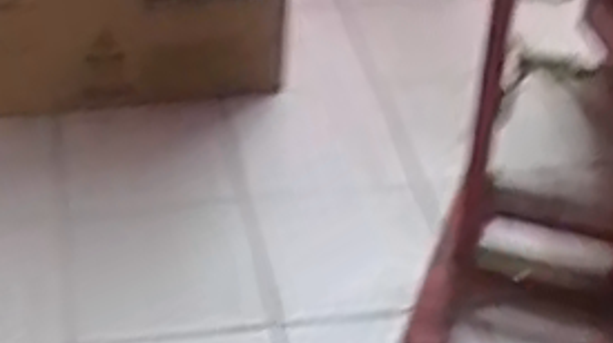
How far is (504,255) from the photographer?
1.311 m

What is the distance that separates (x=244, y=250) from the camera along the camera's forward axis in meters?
1.393

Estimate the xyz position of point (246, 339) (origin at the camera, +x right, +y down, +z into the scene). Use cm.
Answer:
(-6.0, 16.7, 125.0)

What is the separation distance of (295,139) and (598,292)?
0.380 m

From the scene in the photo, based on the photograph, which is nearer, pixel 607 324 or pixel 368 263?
pixel 607 324

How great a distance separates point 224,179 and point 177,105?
7.93 inches

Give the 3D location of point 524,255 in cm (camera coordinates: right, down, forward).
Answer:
(22.8, 8.7, 132.5)

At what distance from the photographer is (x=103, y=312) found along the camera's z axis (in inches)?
54.18

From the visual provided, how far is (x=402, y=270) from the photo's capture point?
1446 millimetres

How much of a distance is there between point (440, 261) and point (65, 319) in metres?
0.415

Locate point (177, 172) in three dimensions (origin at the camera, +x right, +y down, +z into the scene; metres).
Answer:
(-0.150, 0.001, 1.450)

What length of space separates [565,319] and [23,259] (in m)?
0.569

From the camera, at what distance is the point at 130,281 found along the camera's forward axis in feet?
4.510

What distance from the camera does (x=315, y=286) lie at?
1412 mm

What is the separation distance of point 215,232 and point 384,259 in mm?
199

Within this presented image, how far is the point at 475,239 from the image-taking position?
1.322 m

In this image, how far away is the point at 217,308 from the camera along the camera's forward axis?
4.552 ft

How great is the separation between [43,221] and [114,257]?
0.089m

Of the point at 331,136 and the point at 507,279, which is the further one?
the point at 331,136

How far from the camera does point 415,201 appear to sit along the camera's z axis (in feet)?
4.734
